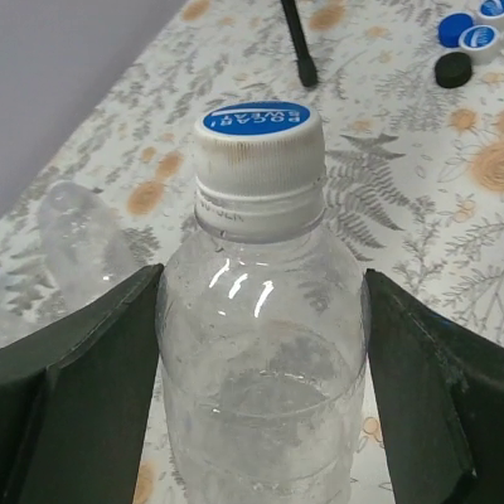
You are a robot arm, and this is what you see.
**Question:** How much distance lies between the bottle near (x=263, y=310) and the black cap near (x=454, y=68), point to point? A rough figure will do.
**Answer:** Around 34 cm, point to point.

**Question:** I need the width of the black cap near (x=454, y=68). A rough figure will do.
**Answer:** Just about 3 cm.

